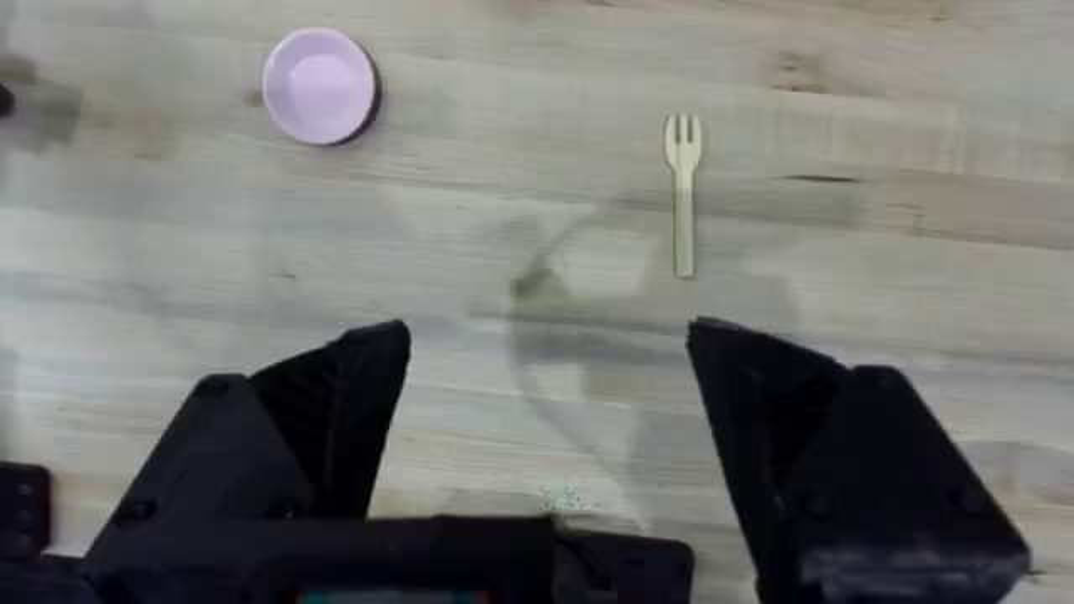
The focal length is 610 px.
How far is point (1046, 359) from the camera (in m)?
0.437
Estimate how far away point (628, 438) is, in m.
0.454
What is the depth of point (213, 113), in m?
0.442
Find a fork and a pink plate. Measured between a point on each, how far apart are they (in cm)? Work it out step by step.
Fork: at (683, 124), depth ≈ 42.9 cm
Pink plate: at (319, 84), depth ≈ 43.2 cm
Offset in the image plane ≈ 25.7 cm
Depth offset = 43.2 - 42.9 = 0.3 cm
Distance = √(offset in the image plane² + depth offset²) = √(25.7² + 0.3²) = 25.7 cm
